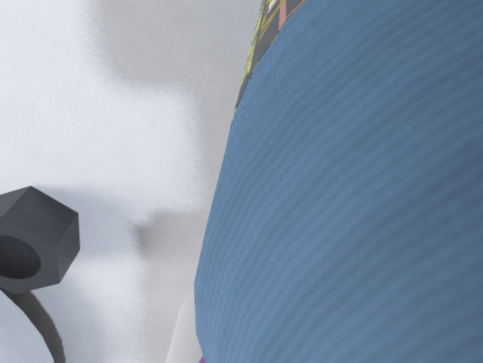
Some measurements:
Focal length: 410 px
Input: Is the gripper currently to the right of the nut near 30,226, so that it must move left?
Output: yes
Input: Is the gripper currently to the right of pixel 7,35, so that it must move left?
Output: yes
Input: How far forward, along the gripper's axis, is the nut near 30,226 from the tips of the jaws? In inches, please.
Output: Close to 1.5in.
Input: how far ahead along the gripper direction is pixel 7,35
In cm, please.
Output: 5.8cm forward.
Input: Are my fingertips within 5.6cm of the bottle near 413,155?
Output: no
